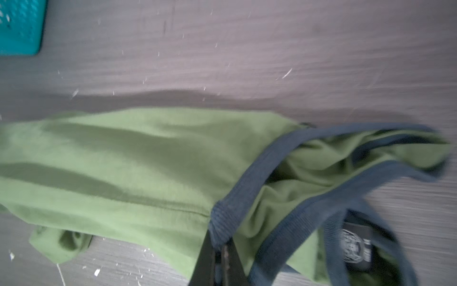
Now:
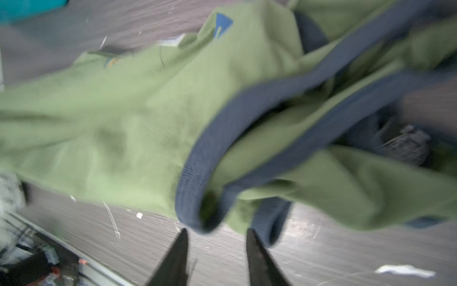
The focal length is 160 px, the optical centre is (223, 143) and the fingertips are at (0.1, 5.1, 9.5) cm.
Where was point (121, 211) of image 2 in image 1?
[74, 268]
